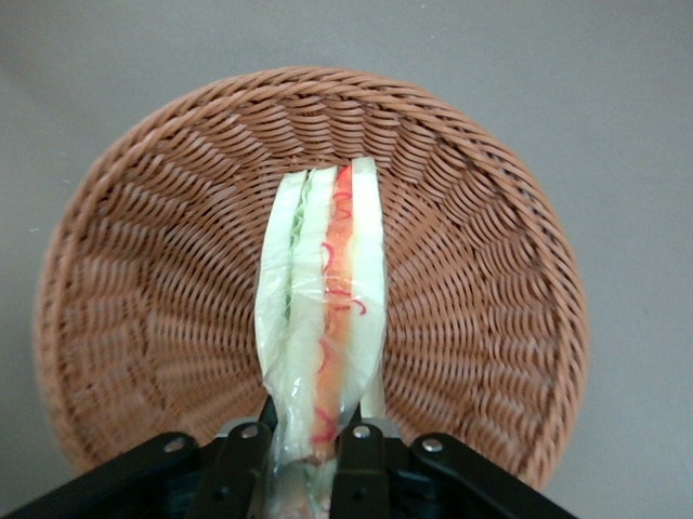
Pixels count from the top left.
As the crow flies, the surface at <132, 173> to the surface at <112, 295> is 7.7 centimetres.
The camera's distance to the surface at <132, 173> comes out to 22.0 centimetres.
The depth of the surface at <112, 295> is 24.7 centimetres.
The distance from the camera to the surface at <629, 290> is 27.4 centimetres.
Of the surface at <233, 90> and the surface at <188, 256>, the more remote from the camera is the surface at <188, 256>.
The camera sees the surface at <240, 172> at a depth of 25.5 centimetres.
